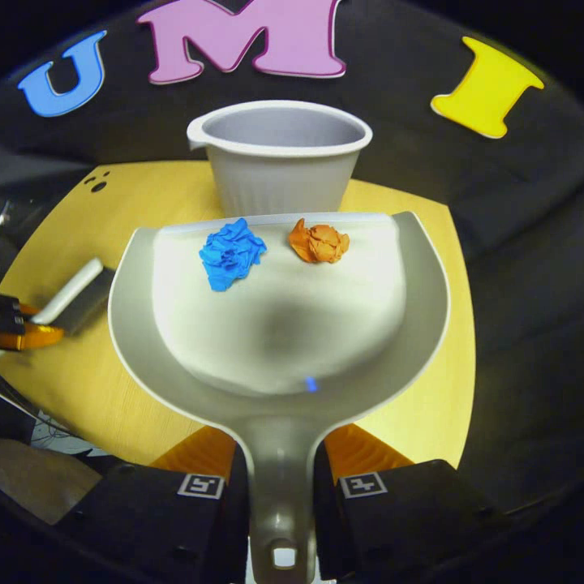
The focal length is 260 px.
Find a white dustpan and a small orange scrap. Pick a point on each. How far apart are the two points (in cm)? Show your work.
White dustpan: at (279, 355), depth ≈ 16.6 cm
Small orange scrap: at (319, 244), depth ≈ 17.7 cm
Difference in the image plane ≈ 9.0 cm
Depth difference = 17.7 − 16.6 = 1.1 cm
Total distance = √(difference in the image plane² + depth difference²) = √(9.0² + 1.1²) = 9.1 cm
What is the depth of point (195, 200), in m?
0.505
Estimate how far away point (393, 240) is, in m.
0.181
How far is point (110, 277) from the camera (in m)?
0.342
